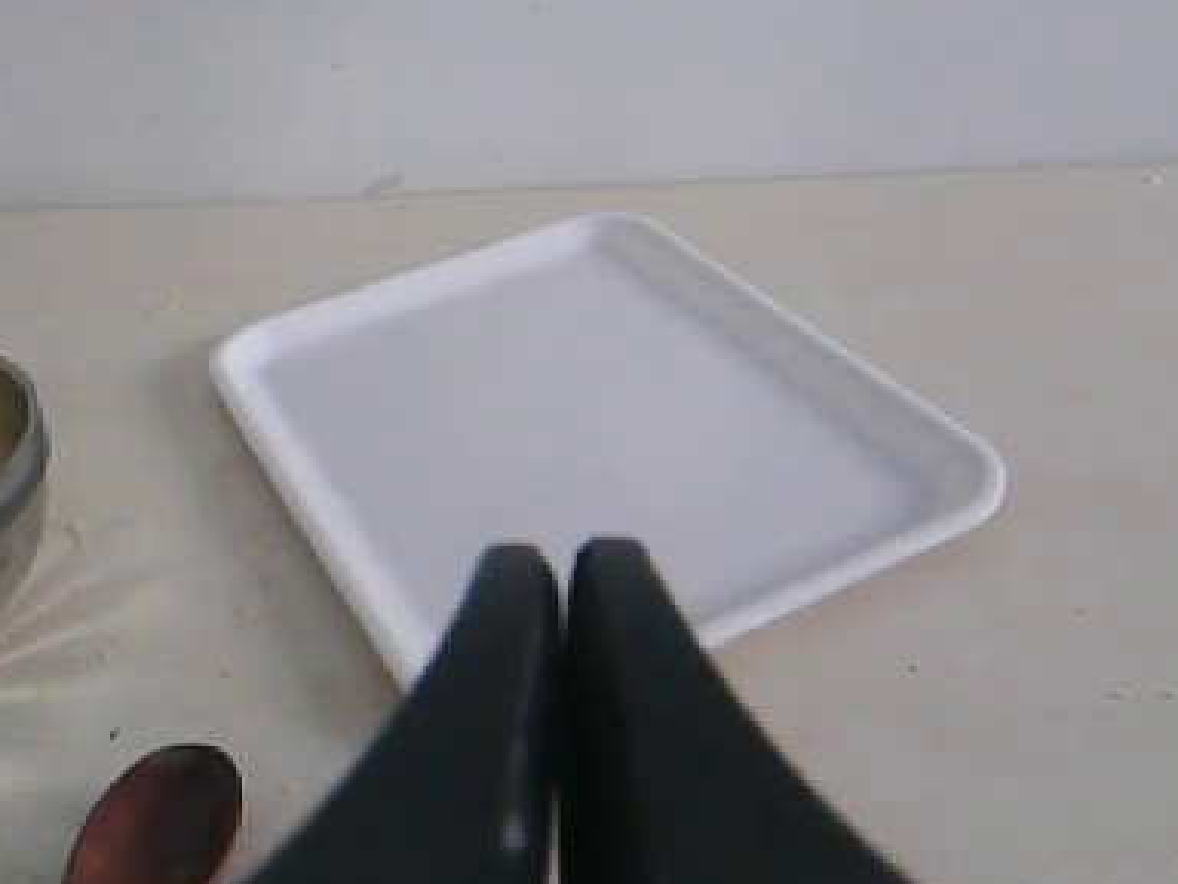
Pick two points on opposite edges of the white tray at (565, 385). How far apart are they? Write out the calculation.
Real span ≈ 19.7 cm
Edges: (309, 540), (858, 361)
Span in the image = √((858 - 309)² + (540 - 361)²) = 577 px
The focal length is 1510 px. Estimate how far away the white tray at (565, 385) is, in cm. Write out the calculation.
Distance = focal length · real span / span in the image = 1510 · 19.7 / 577 = 51.6 cm
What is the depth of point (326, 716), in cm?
41.4
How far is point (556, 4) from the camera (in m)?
0.666
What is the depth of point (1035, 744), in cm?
37.8
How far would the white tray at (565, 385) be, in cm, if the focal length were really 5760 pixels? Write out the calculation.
Distance = focal length · real span / span in the image = 5760 · 19.7 / 577 = 196.7 cm
